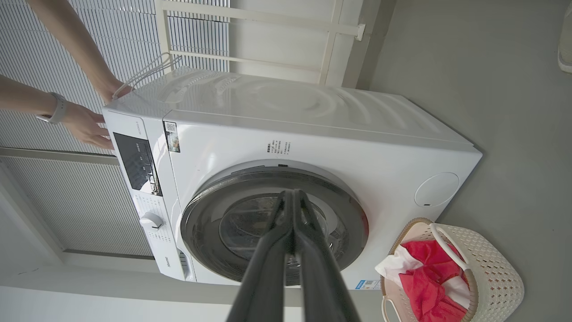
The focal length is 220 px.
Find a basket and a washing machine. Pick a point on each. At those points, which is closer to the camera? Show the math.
Basket: pixel (493, 278), depth ≈ 37.5 cm
Washing machine: pixel (227, 137), depth ≈ 45.3 cm
Depths: 37.5 < 45.3
Closer: basket
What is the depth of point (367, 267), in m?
0.687
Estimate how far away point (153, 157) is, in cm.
47.9
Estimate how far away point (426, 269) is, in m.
0.519
